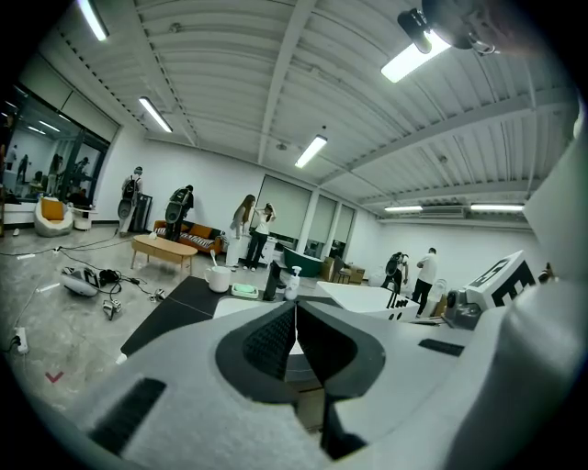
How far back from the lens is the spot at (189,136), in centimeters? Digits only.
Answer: 254.3
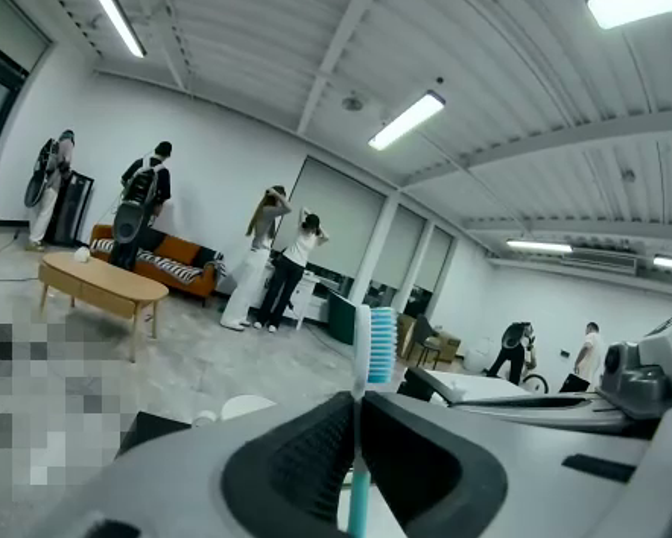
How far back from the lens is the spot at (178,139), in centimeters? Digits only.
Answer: 293.2
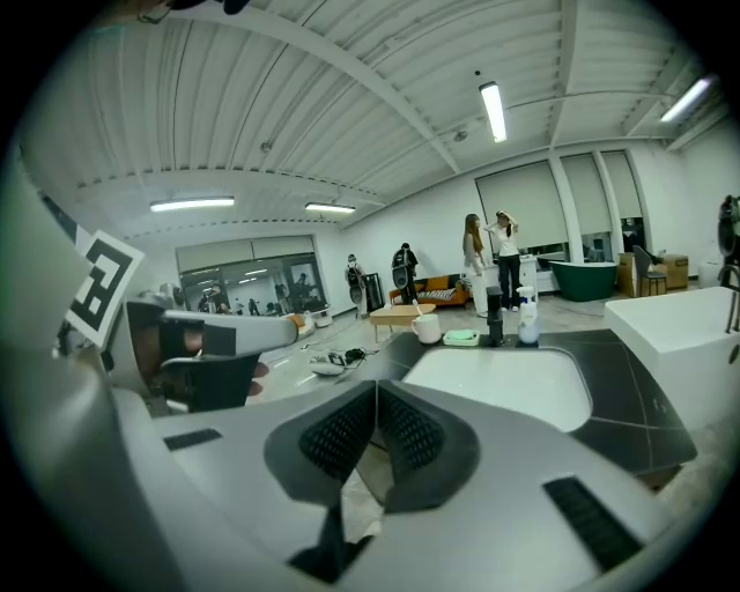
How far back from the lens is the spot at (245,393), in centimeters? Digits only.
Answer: 13.3
